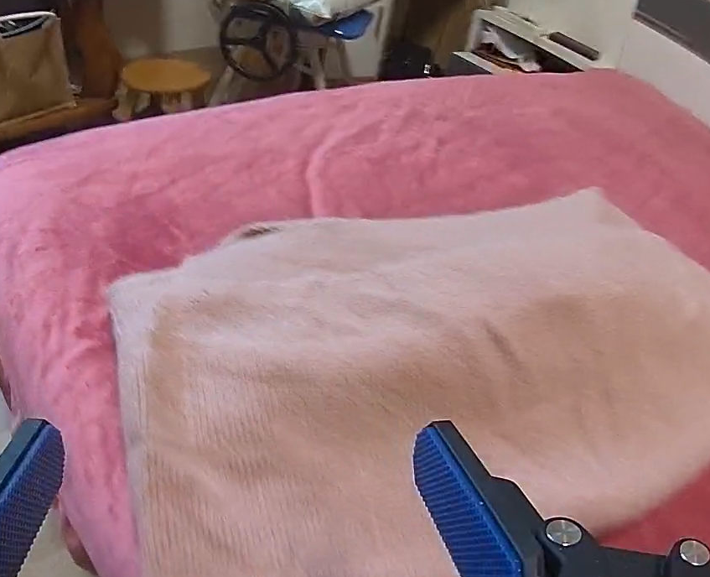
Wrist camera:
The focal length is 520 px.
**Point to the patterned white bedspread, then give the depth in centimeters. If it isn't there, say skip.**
skip

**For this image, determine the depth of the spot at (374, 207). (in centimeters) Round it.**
51

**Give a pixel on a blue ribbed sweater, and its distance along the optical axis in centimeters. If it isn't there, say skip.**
skip

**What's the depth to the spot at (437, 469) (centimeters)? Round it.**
11

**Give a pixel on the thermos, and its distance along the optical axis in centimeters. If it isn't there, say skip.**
skip

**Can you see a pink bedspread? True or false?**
true

